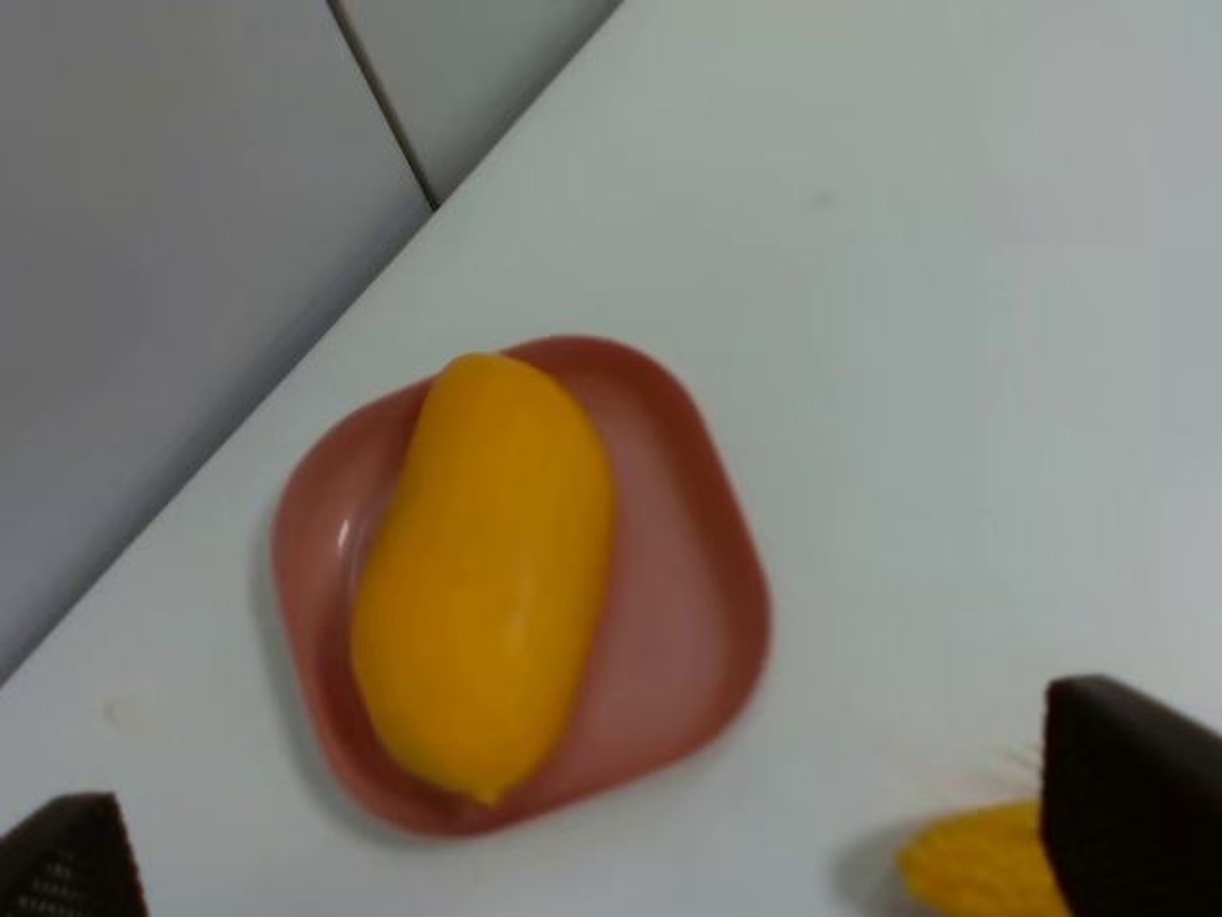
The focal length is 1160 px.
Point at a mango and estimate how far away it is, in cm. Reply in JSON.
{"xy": [478, 610], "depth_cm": 31.6}
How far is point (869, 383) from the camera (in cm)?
37.7
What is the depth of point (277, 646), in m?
0.366
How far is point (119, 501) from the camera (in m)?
0.414
